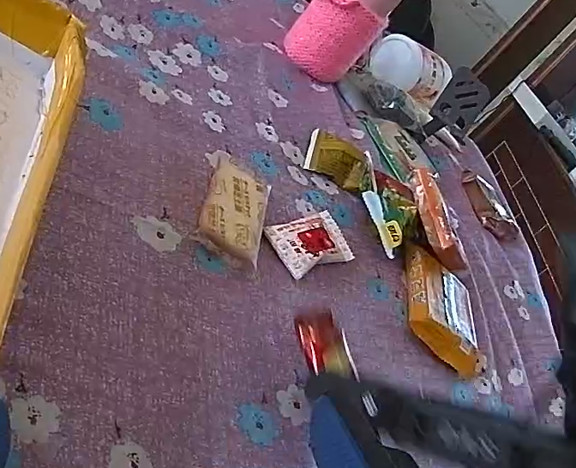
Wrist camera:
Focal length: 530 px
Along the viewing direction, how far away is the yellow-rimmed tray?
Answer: roughly 180 millimetres
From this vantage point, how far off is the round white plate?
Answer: no round white plate in view
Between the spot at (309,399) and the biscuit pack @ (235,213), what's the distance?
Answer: roughly 111 millimetres
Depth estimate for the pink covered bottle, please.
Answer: roughly 512 millimetres
